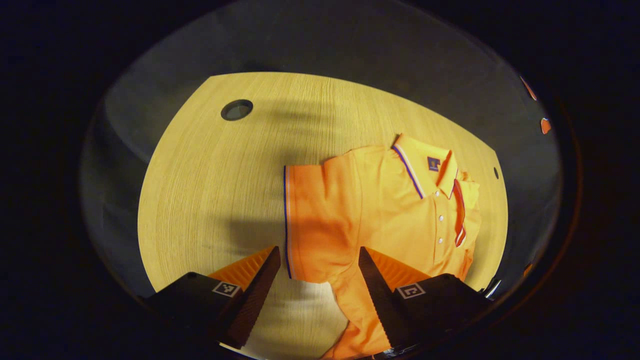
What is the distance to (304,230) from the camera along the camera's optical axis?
18.1 centimetres

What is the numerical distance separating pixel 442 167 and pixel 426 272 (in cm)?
22.8

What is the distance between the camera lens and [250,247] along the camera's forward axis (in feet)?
0.546

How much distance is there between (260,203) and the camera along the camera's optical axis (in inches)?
7.33

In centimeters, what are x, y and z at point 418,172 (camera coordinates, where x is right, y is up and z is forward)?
(16.5, 2.0, 23.1)

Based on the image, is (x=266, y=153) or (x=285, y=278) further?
(x=266, y=153)

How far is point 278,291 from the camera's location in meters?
0.153

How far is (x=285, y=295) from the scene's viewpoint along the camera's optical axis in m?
0.152

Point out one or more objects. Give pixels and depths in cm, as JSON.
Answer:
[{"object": "orange polo shirt", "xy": [385, 210], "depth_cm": 20.2}, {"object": "wooden table", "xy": [200, 175], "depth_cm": 18.1}]

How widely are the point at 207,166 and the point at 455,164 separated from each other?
18.39 inches

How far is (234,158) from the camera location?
0.648 feet

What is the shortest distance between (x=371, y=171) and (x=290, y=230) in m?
0.140

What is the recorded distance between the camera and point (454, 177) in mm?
244

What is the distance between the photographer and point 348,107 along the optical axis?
0.262 meters

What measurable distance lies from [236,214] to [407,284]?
19.3 cm

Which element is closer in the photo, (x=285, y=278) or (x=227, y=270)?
(x=227, y=270)

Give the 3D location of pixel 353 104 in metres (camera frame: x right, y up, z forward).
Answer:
(0.065, 0.171, 0.268)

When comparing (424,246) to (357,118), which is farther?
(357,118)
